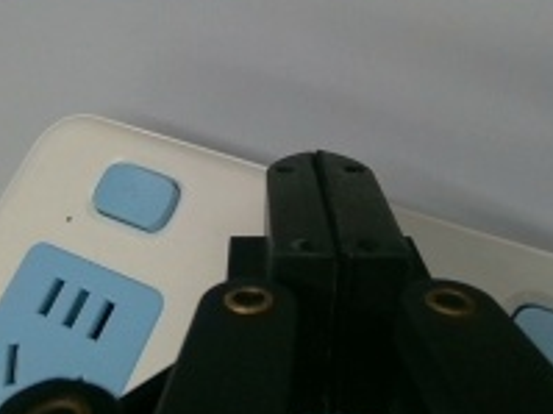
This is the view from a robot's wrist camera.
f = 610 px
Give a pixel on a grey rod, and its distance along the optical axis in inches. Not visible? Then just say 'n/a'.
n/a

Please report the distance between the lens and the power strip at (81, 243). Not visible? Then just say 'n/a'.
I'd estimate 4.9 inches.

